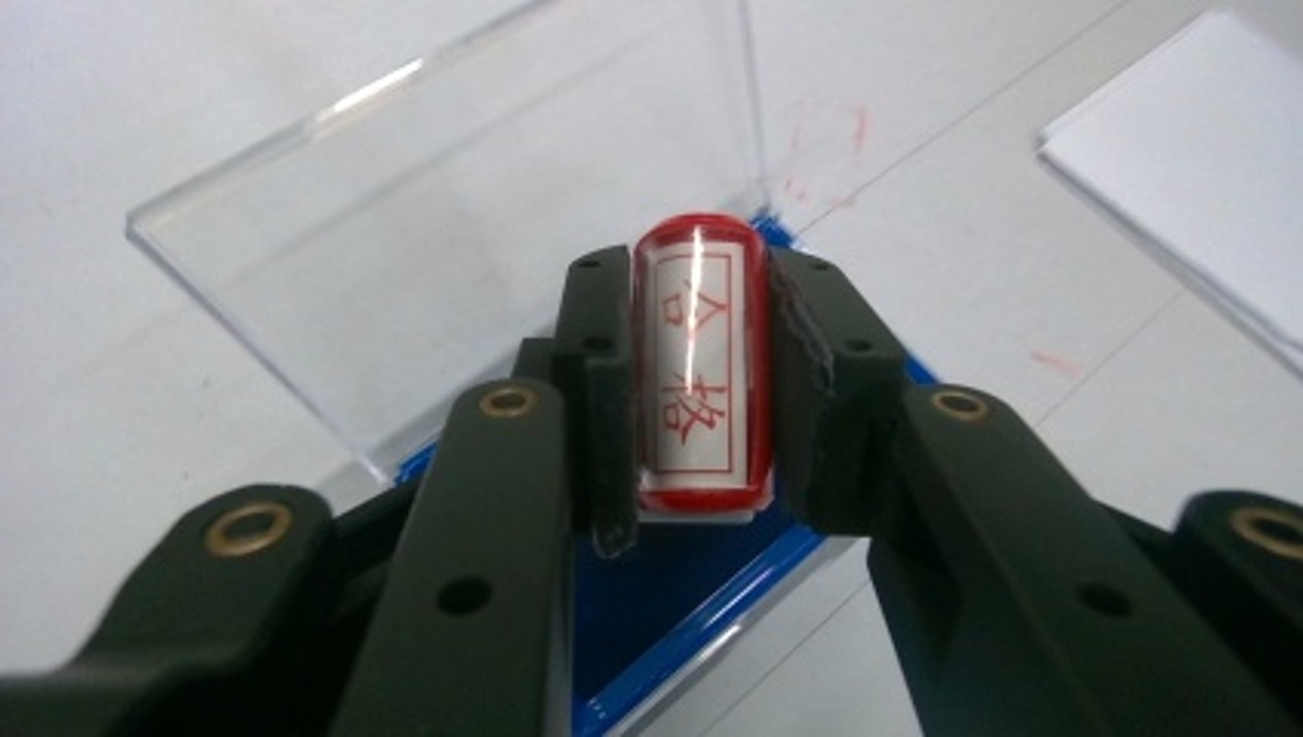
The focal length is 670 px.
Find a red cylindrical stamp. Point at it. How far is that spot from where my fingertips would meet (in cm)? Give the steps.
Where the fingertips would meet: pixel (681, 339), depth ≈ 10.8 cm
Red cylindrical stamp: pixel (699, 256), depth ≈ 10.8 cm
Ahead = object depth − fingertip depth = 10.8 − 10.8 = 0.0 cm
Right of the fingertips ≈ 0.3 cm
Down from the fingertips ≈ -1.4 cm
Distance = √(ahead² + right² + down²) = √(0.0² + 0.3² + (-1.4)²) = 1.4 cm
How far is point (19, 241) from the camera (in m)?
0.22
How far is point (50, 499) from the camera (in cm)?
18.6
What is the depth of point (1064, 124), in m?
0.23
